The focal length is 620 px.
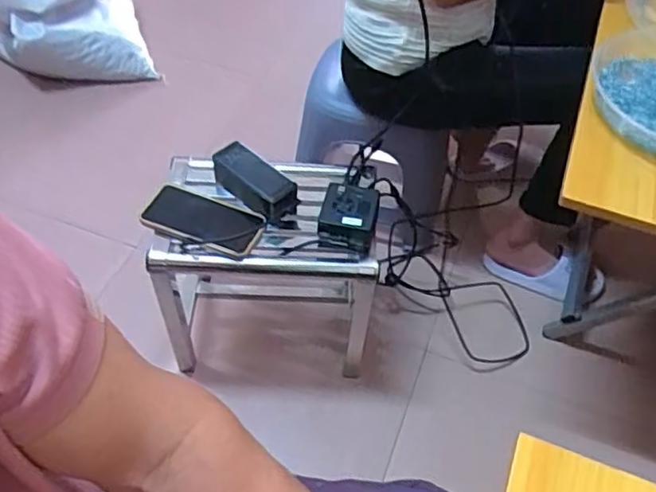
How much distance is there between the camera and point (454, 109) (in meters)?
0.861

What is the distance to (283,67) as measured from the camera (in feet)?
5.317

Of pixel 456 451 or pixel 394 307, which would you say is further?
pixel 394 307

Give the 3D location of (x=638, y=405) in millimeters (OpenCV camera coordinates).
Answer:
(510, 262, 1024)

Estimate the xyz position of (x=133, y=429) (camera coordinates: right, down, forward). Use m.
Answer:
(-0.104, 0.098, 0.332)

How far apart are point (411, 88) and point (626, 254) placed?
0.561 meters

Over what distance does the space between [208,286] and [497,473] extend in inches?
21.36

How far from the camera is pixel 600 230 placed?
1118 millimetres

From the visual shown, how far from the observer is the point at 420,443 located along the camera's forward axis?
986 millimetres

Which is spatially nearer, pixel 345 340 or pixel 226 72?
pixel 345 340

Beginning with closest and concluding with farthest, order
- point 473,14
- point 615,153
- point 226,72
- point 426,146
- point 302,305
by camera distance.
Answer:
point 615,153 < point 473,14 < point 302,305 < point 426,146 < point 226,72

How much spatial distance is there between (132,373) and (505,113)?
0.673m

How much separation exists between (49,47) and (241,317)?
61.6 centimetres

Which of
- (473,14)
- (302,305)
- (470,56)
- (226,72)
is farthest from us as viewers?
(226,72)

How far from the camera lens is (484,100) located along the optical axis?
2.794ft

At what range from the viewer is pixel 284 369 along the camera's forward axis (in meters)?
1.025

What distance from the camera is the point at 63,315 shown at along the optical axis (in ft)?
0.988

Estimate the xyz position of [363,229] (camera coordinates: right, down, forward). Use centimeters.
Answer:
(4.5, -2.1, 80.0)

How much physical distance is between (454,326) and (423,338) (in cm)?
6.2

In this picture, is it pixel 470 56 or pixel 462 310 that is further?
pixel 462 310

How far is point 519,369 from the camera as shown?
1051 millimetres

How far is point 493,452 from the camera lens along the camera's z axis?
967 mm

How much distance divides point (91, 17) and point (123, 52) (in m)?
0.081
